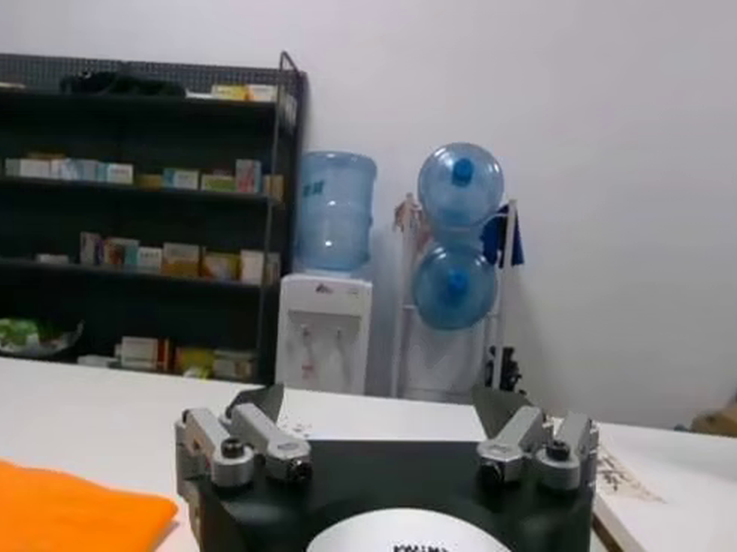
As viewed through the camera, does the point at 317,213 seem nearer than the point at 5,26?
Yes

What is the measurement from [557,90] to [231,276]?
1.414 metres

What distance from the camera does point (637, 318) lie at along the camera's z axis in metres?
1.900

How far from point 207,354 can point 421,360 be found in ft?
2.729

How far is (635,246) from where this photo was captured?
188.1 centimetres

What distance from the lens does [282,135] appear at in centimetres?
184.2

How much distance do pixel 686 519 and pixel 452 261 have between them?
125.0 cm

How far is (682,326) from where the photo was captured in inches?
74.47

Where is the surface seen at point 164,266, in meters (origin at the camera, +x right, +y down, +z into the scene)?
(-0.789, -0.037, 1.872)

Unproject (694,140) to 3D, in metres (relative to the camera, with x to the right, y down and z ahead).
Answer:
(1.205, -0.502, 1.840)

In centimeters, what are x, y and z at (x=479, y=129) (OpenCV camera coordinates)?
(42.2, -55.7, 188.5)

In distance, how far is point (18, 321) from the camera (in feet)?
5.888

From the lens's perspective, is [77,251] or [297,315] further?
[77,251]

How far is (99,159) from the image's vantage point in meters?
1.951

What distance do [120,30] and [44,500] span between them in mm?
2097

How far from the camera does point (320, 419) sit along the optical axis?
2.011ft

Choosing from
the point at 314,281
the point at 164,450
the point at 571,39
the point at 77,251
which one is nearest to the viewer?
the point at 164,450

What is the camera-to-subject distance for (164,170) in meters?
1.822

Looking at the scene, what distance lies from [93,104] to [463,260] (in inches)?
56.32

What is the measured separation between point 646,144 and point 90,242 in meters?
2.179

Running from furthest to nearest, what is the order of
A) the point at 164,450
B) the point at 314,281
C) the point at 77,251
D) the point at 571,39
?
the point at 77,251 > the point at 571,39 > the point at 314,281 > the point at 164,450

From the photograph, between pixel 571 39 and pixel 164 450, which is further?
pixel 571 39

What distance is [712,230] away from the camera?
1860 millimetres
